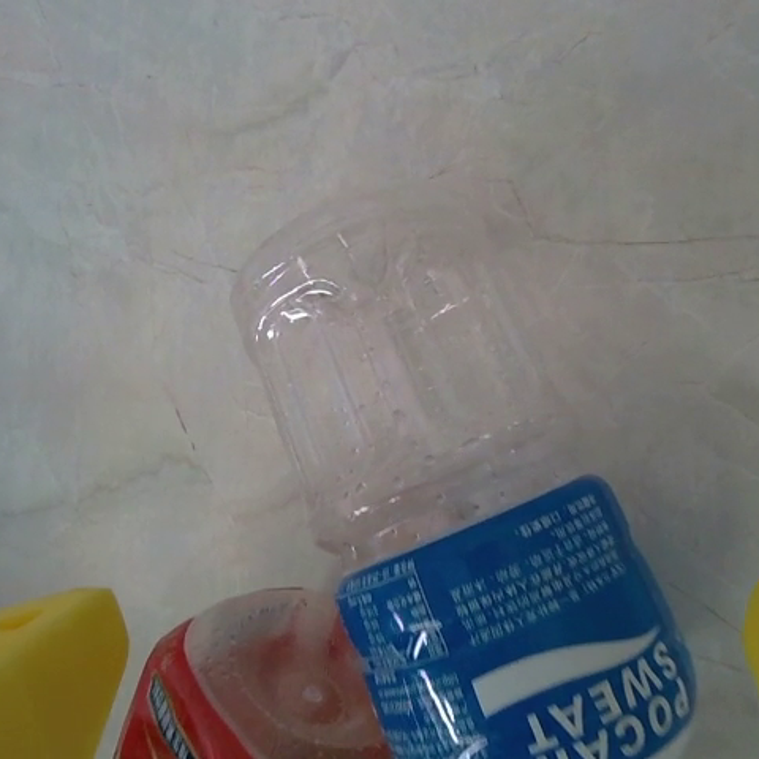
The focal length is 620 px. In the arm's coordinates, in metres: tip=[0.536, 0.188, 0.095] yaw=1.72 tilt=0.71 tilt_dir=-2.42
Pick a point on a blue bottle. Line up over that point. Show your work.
Blue bottle: at (524, 633)
Where the gripper would land: (464, 597)
Error right in the image ≈ 0.009 m
Error up in the image ≈ -0.006 m
Image right, in the arm's axes = (cos(yaw), sin(yaw)) = (cos(1.72), sin(1.72)) = (-0.149, 0.989)
Image up, in the arm's axes = (-sin(yaw), cos(yaw)) = (-0.989, -0.149)
Move = error right * image right + error up * image up = 0.009 * (-0.149, 0.989) + (-0.006) * (-0.989, -0.149) = (0.005, 0.010) m
Goal = tip + move = (0.536, 0.188) + (0.005, 0.010) = (0.541, 0.198) m
Length of the move = sqrt(0.005^2 + 0.010^2) = 0.011 m
Lined up to begin with (within 0.02 m)? 0.011 < 0.02, so yes
